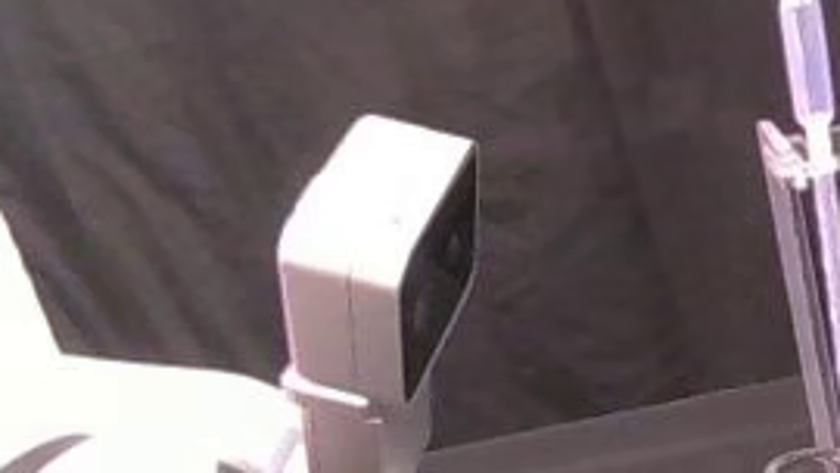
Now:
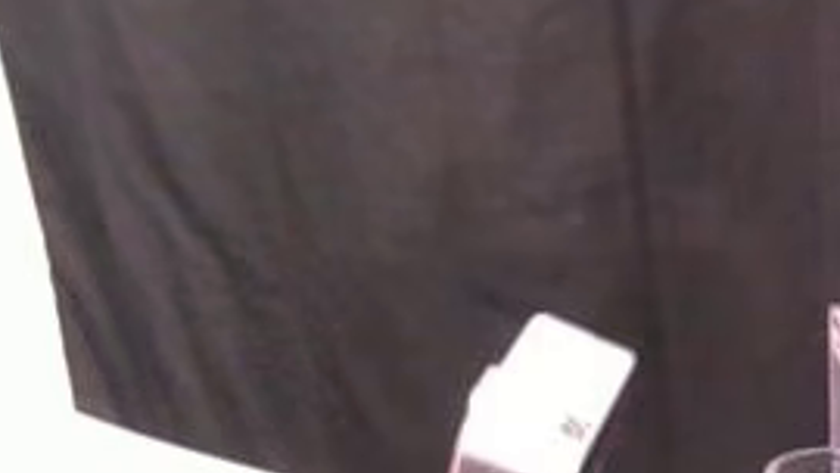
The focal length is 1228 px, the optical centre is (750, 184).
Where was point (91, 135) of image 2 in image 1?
[39, 111]
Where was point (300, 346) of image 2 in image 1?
hidden
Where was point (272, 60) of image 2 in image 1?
[203, 4]
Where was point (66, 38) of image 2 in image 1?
out of view
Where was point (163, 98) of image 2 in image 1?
[102, 60]
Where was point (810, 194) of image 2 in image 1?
[769, 50]
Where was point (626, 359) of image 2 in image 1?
[464, 147]
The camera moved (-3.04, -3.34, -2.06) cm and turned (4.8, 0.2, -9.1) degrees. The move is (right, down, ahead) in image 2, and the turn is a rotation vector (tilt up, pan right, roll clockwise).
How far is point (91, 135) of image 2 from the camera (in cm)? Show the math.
Match in image 1: (39, 111)
Lens distortion: too large to triangulate
Depth by eye ~ 123.8 cm
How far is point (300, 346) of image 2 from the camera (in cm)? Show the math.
Match in image 1: hidden, so can't triangulate
Depth by eye ~ 125.8 cm
